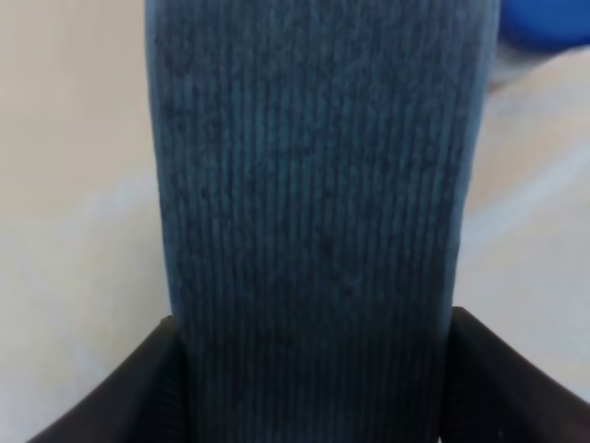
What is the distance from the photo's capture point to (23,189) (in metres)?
0.410

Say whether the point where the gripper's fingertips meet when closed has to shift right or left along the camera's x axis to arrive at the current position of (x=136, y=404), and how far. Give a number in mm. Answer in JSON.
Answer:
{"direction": "left", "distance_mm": 25}

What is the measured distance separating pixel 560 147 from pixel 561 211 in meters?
0.037

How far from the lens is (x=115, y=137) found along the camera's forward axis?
38.6cm

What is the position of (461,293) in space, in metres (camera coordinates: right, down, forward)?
(0.101, 0.044, 0.349)

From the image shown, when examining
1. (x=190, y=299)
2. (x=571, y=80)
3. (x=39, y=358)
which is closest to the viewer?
(x=190, y=299)

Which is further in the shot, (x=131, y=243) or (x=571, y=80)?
(x=131, y=243)

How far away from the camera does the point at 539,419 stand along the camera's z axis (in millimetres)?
66

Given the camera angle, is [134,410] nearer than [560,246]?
Yes

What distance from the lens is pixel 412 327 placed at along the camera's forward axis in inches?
3.72

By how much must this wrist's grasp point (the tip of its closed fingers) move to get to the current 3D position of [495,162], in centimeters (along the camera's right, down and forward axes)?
(11.1, -6.3, 21.0)

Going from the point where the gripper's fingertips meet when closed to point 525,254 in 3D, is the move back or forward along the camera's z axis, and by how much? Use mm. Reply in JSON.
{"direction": "forward", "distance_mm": 215}

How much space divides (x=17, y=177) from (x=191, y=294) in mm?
368

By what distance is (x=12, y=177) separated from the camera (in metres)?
0.410

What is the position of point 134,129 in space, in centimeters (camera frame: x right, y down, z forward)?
(-11.1, -6.3, 38.2)

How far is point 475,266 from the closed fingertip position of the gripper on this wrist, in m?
0.247

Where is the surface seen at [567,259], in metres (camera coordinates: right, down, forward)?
(0.157, 0.022, 0.330)

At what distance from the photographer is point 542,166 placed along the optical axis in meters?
0.324

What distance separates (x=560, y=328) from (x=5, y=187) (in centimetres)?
38.7

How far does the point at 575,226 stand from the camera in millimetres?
326

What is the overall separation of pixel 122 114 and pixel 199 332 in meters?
0.317

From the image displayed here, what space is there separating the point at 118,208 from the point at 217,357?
32.1cm

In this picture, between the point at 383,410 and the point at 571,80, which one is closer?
the point at 383,410

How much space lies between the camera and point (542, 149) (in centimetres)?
32.2

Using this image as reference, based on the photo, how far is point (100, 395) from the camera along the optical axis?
0.077m

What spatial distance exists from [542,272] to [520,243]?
0.85 inches

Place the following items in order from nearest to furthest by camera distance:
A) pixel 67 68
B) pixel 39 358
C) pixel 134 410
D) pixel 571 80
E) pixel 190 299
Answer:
pixel 134 410, pixel 190 299, pixel 571 80, pixel 67 68, pixel 39 358
